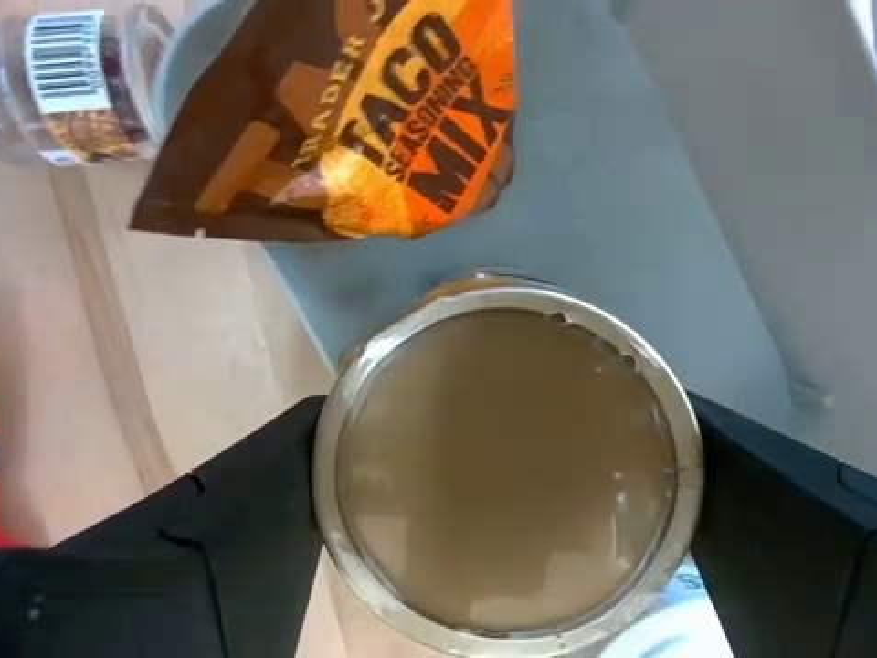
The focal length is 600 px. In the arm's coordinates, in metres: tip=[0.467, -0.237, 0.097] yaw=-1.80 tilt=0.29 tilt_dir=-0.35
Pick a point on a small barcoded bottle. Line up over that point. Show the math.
Small barcoded bottle: at (44, 83)
Going straight down, the gripper lands at: (509, 427)
Gap right in the image ≈ -0.114 m
Gap up in the image ≈ 0.078 m
Image right, in the arm's axes = (cos(yaw), sin(yaw)) = (cos(-1.80), sin(-1.80)) = (-0.227, -0.974)
Image up, in the arm's axes = (-sin(yaw), cos(yaw)) = (0.974, -0.227)
Move = gap right * image right + gap up * image up = -0.114 * (-0.227, -0.974) + 0.078 * (0.974, -0.227) = (0.102, 0.093) m
Target = tip + move = (0.467, -0.237) + (0.102, 0.093) = (0.569, -0.144) m
Length of the move = sqrt(0.102^2 + 0.093^2) = 0.138 m
Lined up before moving (within 0.02 m)? 0.138 >= 0.02, so no
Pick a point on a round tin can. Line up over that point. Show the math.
Round tin can: at (507, 477)
Going straight down, the gripper lands at: (509, 427)
Gap right in the image ≈ -0.002 m
Gap up in the image ≈ -0.003 m
Image right, in the arm's axes = (cos(yaw), sin(yaw)) = (cos(-1.80), sin(-1.80)) = (-0.227, -0.974)
Image up, in the arm's axes = (-sin(yaw), cos(yaw)) = (0.974, -0.227)
Move = gap right * image right + gap up * image up = -0.002 * (-0.227, -0.974) + (-0.003) * (0.974, -0.227) = (-0.002, 0.003) m
Target = tip + move = (0.467, -0.237) + (-0.002, 0.003) = (0.465, -0.234) m
Length of the move = sqrt((-0.002)^2 + 0.003^2) = 0.004 m
Lined up before moving (within 0.02 m)? 0.004 < 0.02, so yes
